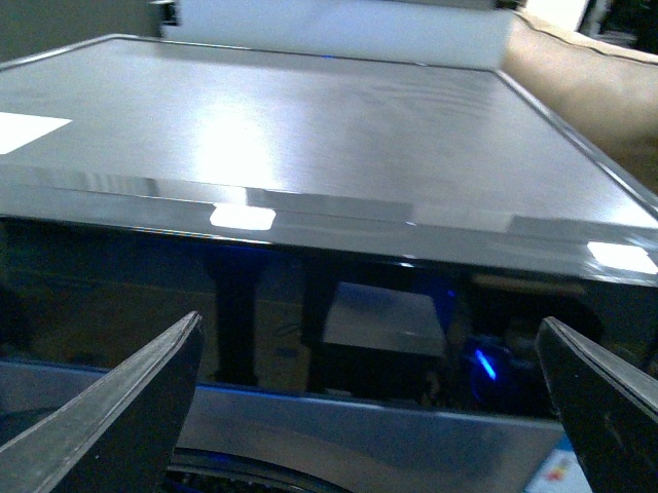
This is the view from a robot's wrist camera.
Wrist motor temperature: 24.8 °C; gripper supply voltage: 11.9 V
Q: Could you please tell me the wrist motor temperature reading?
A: The wrist motor temperature is 24.8 °C.
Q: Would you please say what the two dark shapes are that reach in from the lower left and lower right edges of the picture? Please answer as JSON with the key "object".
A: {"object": "gripper fingers"}
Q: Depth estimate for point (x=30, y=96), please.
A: That's 355 mm.
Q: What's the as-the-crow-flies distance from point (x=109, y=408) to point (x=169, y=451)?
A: ~24 mm
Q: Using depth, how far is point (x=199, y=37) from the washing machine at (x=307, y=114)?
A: Somewhere around 360 mm.
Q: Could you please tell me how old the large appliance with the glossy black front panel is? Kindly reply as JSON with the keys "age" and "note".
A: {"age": null, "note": "I'm sorry, but the appliance's age can't be told from the photo."}
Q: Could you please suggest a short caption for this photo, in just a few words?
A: Gripper facing a shiny metallic appliance
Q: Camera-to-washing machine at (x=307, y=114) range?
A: Roughly 374 mm.
